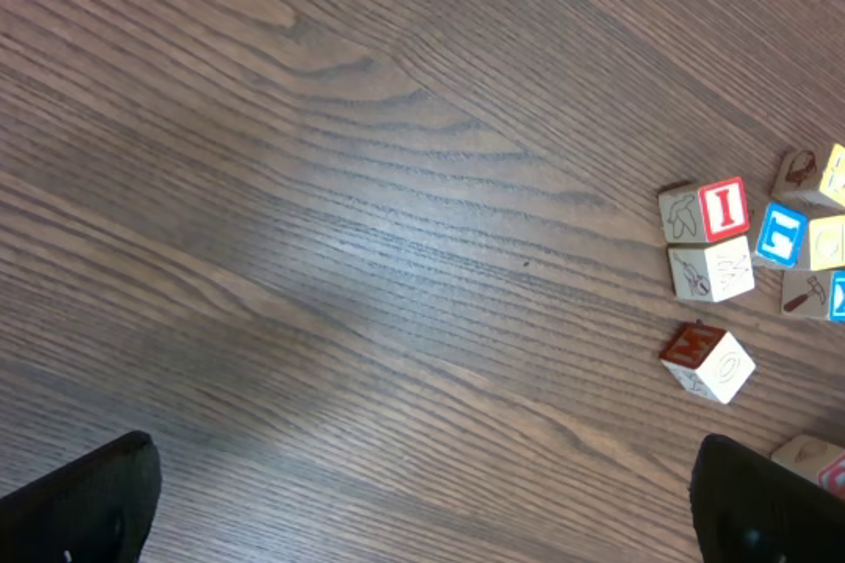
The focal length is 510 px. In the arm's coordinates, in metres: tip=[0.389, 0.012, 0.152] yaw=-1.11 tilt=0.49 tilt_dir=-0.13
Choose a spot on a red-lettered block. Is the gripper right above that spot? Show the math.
Red-lettered block: at (817, 460)
Where the gripper would land: (323, 334)
Offset right in the picture ~ 0.303 m
Offset up in the picture ~ -0.088 m
Picture right, in the arm's axes = (cos(yaw), sin(yaw)) = (cos(-1.11), sin(-1.11)) = (0.445, -0.896)
Picture up, in the arm's axes = (-sin(yaw), cos(yaw)) = (0.896, 0.445)
Move = offset right * picture right + offset up * picture up = 0.303 * (0.445, -0.896) + (-0.088) * (0.896, 0.445) = (0.056, -0.311) m
Goal = tip + move = (0.389, 0.012) + (0.056, -0.311) = (0.445, -0.299) m
Distance to move = sqrt(0.056**2 + (-0.311)**2) = 0.316 m
Lined up (within 0.02 m)? 0.316 >= 0.02, so no
